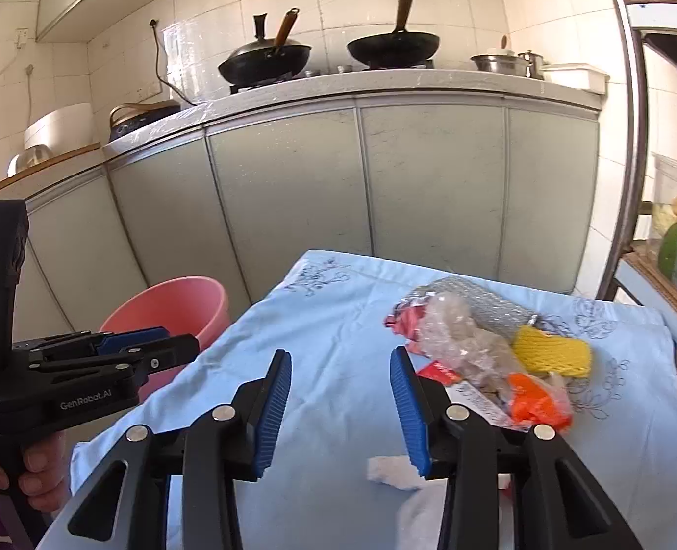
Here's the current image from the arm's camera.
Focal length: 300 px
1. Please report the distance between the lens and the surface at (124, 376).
105 millimetres
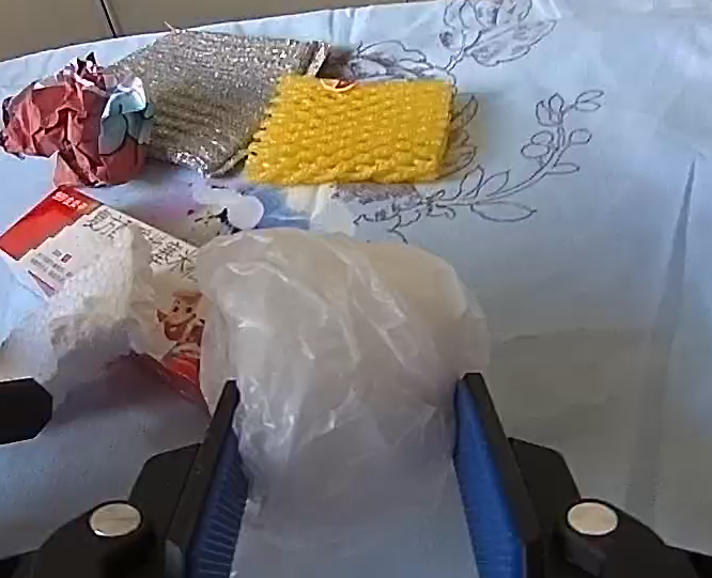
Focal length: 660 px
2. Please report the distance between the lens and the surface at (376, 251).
129 millimetres
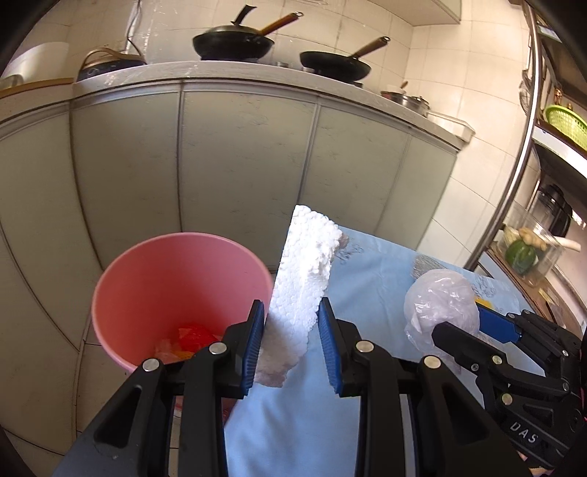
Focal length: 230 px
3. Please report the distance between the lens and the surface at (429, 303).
114 millimetres
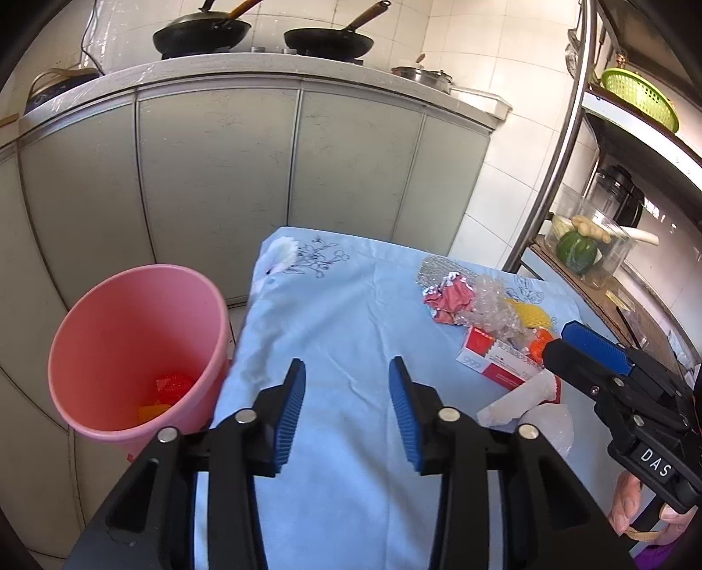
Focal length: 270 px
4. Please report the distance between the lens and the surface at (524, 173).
761 millimetres
